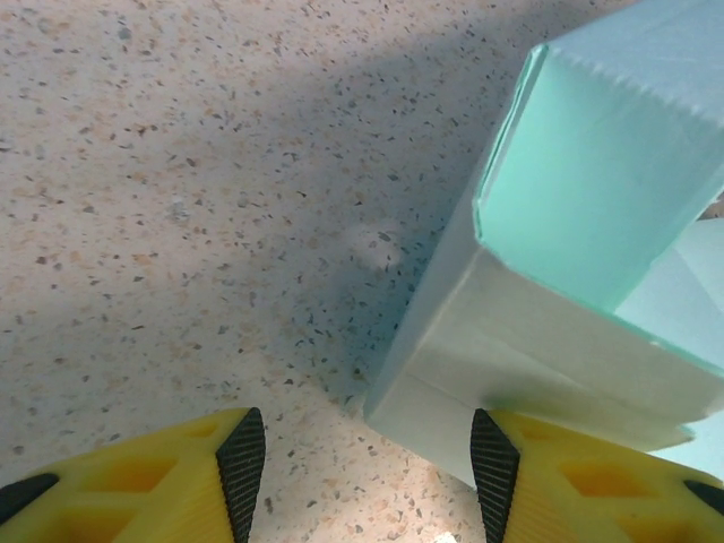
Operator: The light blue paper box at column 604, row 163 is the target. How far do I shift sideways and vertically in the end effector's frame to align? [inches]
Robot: 1.7in right / 2.1in up
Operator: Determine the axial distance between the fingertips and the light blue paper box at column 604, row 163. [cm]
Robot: 1.3cm
